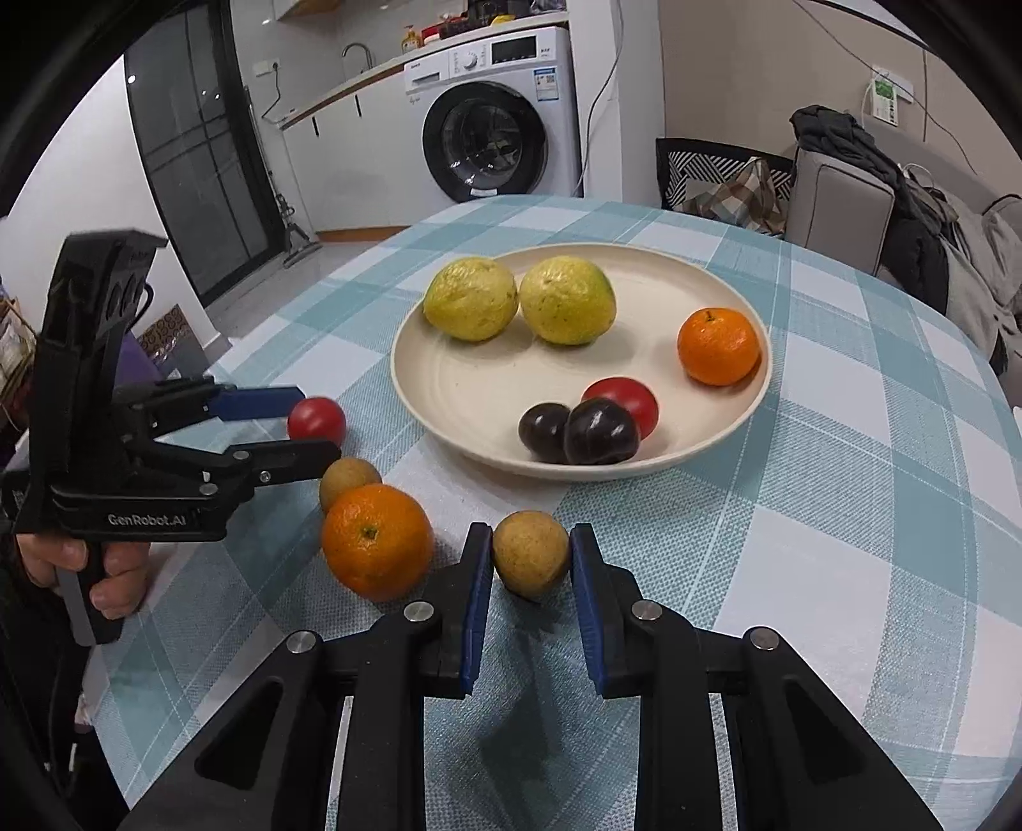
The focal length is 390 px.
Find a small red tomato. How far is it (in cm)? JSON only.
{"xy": [630, 394], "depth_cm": 14.7}
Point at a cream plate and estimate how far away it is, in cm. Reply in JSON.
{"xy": [470, 394], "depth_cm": 19.6}
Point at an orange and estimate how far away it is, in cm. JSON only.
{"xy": [377, 535], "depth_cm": 11.6}
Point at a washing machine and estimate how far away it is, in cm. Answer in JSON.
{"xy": [480, 125], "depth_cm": 102.6}
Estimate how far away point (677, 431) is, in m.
0.164
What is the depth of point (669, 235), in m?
0.322
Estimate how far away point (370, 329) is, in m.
0.261
